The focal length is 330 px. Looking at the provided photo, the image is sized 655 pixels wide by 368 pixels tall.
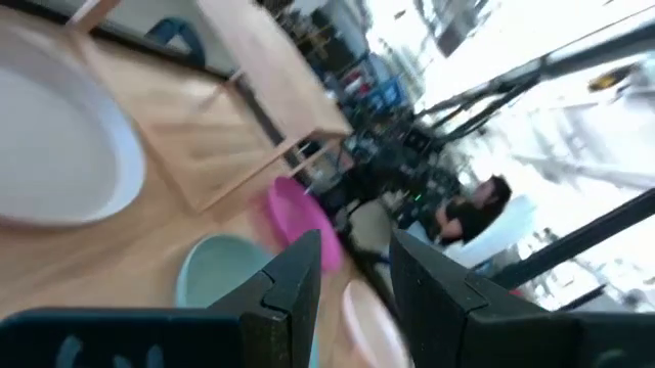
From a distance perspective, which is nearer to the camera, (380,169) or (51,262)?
(51,262)

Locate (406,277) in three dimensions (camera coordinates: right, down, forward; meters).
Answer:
(0.021, 0.024, 0.089)

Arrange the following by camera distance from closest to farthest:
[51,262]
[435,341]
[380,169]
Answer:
[435,341]
[51,262]
[380,169]

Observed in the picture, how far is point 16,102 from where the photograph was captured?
259mm

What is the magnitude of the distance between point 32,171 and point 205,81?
0.445 m

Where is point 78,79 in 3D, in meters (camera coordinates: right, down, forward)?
(-0.237, -0.102, 0.309)

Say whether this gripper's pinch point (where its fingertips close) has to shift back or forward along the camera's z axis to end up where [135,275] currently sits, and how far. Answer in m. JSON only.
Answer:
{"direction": "forward", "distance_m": 0.150}

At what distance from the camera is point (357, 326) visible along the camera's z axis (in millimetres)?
534

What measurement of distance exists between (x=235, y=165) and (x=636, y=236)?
3.875 metres

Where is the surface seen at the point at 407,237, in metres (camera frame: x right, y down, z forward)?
(0.023, 0.015, 0.098)

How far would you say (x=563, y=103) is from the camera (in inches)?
131.04

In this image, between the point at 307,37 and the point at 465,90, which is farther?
the point at 307,37

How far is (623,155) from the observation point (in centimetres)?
310.5

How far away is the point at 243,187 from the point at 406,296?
454 mm

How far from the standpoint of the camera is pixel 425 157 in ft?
2.006

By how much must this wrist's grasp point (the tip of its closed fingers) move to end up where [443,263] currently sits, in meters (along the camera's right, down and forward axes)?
(0.017, -0.001, -0.030)

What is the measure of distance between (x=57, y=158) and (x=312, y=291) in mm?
281

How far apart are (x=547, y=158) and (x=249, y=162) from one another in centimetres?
418.5

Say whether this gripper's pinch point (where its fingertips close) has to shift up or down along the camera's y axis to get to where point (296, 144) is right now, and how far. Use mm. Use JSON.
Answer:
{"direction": "up", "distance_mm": 62}

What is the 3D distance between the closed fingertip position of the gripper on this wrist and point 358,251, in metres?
0.688

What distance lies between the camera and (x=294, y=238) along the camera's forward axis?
0.535 metres

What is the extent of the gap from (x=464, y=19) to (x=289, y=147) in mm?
3901

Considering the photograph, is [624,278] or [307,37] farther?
[307,37]

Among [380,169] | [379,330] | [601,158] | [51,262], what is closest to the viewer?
[51,262]

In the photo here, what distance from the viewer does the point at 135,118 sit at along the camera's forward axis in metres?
0.370

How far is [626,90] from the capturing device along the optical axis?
2.608 meters

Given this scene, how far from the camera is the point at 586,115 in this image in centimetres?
331.4
